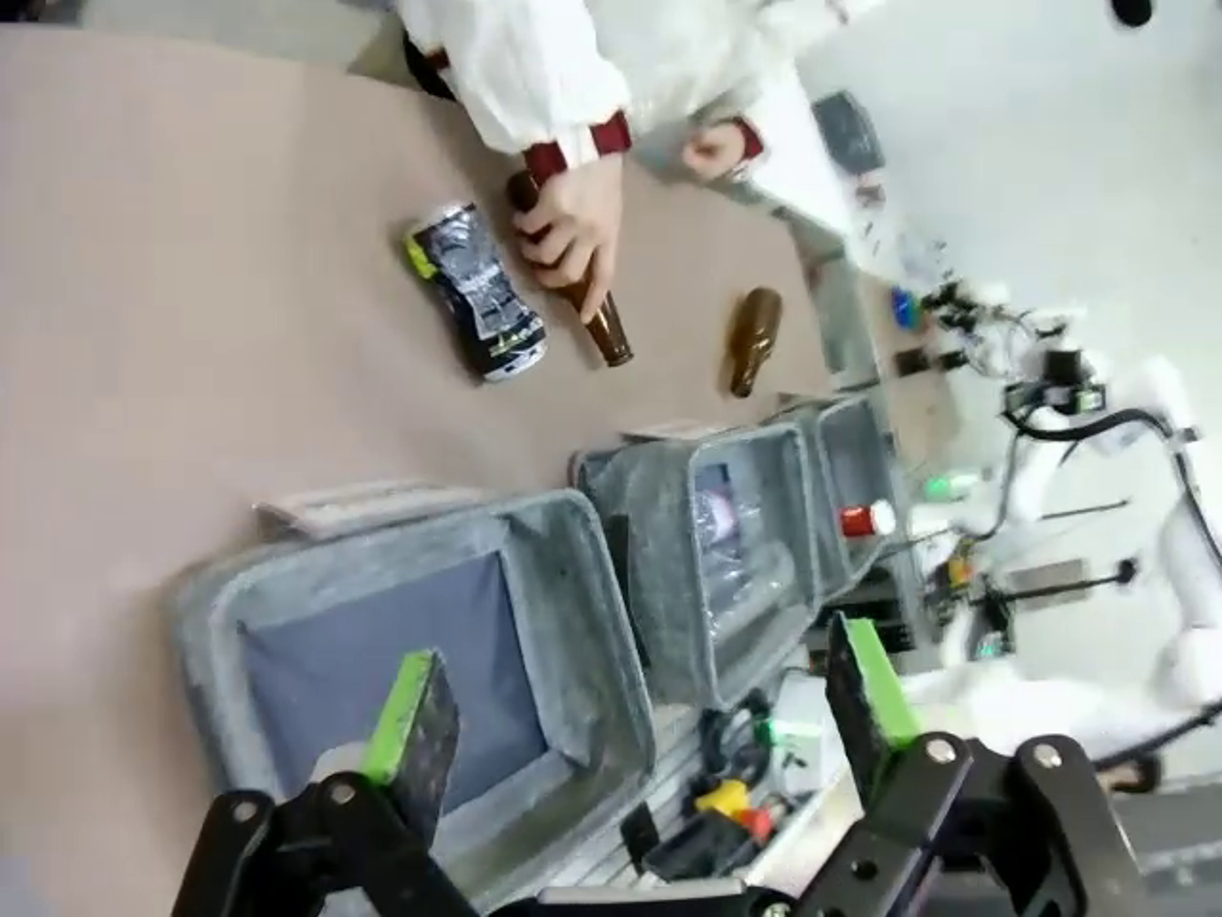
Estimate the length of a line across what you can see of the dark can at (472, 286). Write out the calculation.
Real size ~ 12.9 cm
Edge pixels: (432, 214), (519, 371)
Size in pixels = sqrt((519 - 432)**2 + (371 - 214)**2) = 179 px
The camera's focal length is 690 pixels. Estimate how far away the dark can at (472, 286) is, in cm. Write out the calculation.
Distance = focal length * real size / size in pixels = 690 * 12.9 / 179 = 49.7 cm
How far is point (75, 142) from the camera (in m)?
0.283
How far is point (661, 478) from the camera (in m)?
0.532
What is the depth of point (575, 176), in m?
0.519
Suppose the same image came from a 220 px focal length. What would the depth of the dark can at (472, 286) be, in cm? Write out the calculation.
Distance = focal length * real size / size in pixels = 220 * 12.9 / 179 = 15.9 cm
